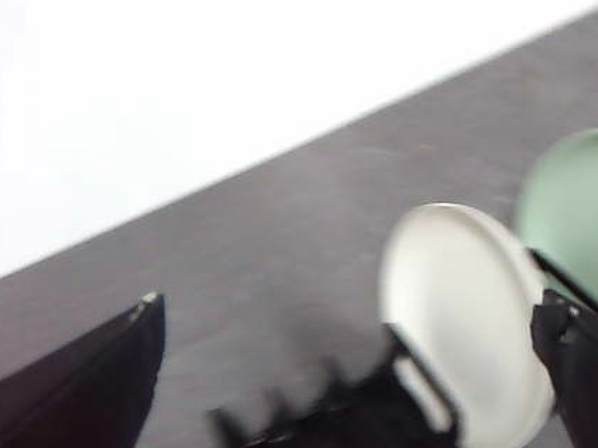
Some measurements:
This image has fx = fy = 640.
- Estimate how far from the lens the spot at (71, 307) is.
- 31.0 inches
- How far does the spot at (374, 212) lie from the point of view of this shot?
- 30.9 inches
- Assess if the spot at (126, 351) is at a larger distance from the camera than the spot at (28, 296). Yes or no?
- no
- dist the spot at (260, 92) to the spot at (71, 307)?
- 14.0 inches
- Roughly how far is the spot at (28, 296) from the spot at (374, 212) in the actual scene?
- 17.0 inches
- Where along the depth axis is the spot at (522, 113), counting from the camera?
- 33.8 inches
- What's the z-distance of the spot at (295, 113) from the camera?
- 35.4 inches
